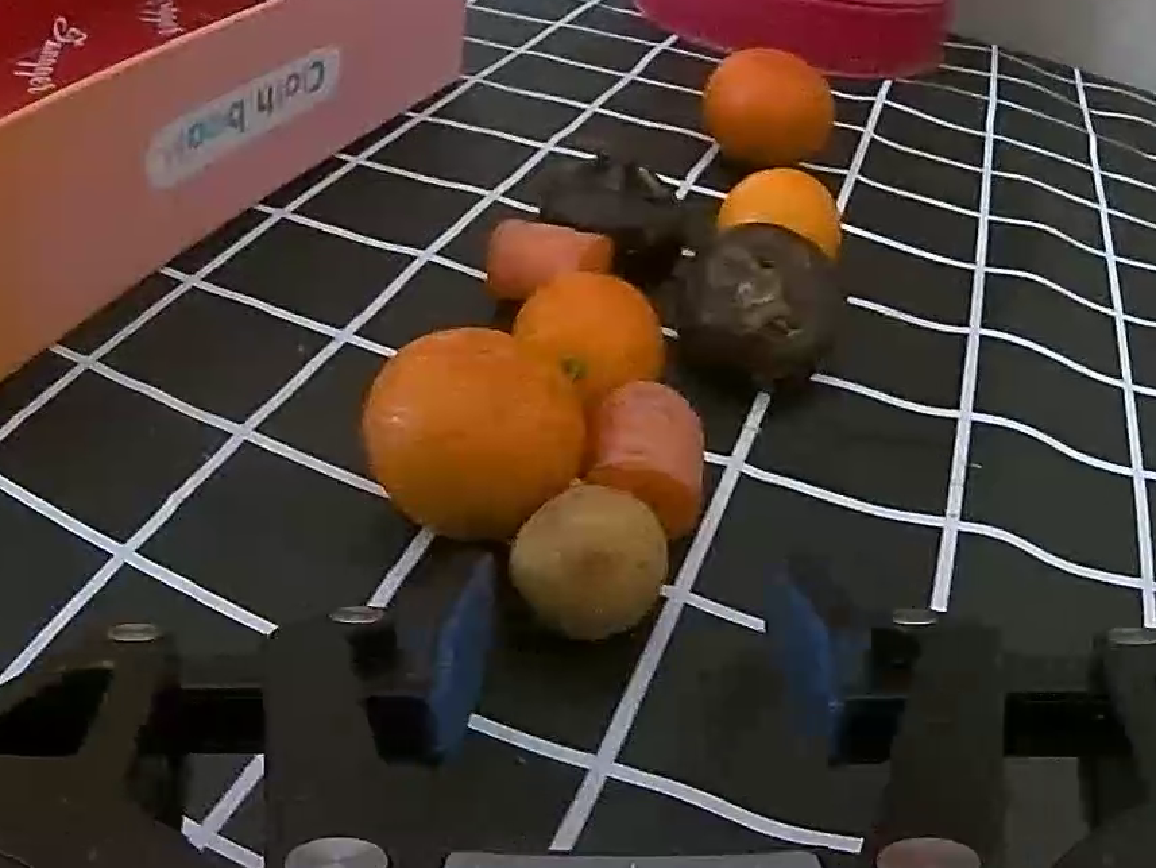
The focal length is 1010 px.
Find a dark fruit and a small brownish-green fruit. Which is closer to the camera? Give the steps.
Dark fruit: pixel (757, 294), depth ≈ 21.7 cm
Small brownish-green fruit: pixel (592, 556), depth ≈ 15.3 cm
Comparison: 15.3 < 21.7
Closer to the camera: small brownish-green fruit
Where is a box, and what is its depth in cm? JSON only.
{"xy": [91, 161], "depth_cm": 19.9}
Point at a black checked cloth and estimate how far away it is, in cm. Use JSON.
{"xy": [1155, 362], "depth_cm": 25.9}
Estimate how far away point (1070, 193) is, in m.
0.35
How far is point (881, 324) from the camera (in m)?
0.26
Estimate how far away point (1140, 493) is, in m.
0.21
